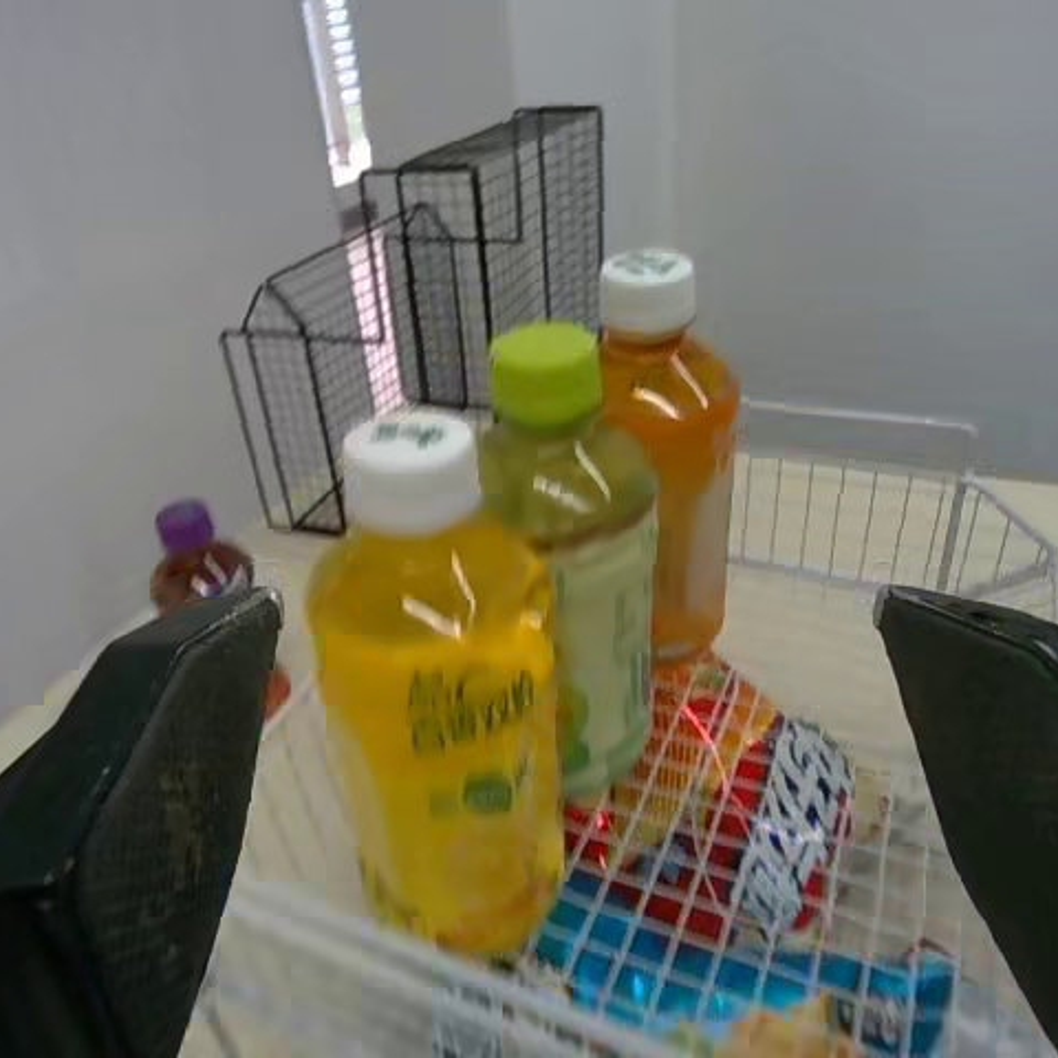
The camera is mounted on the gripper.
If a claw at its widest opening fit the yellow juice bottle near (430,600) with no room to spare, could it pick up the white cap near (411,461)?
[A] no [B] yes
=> B
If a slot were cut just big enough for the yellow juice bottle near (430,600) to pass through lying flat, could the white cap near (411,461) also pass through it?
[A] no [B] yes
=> B
